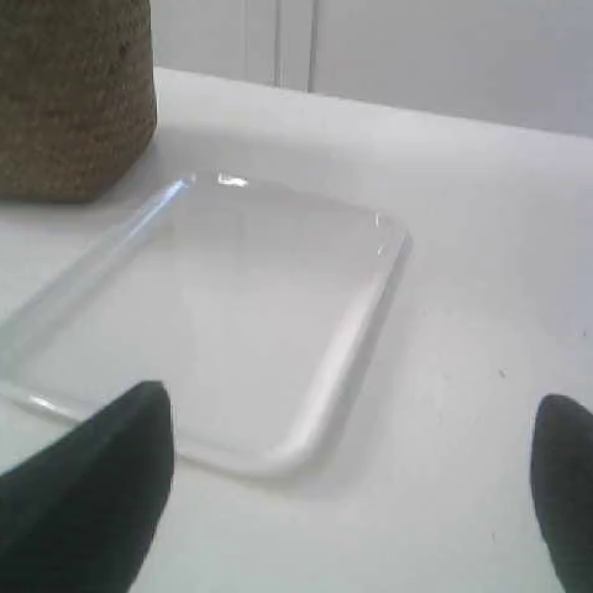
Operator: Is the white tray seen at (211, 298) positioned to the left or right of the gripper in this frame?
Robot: Left for the white tray seen at (211, 298).
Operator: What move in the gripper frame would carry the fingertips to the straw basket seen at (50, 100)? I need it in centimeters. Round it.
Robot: Shift 20cm left, 4cm up and 33cm forward.
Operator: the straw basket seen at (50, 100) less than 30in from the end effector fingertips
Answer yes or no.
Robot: Yes.
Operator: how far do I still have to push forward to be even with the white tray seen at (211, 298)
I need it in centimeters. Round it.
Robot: I'd say 26cm.
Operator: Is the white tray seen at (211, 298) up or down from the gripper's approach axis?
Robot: It's down in the gripper's frame.
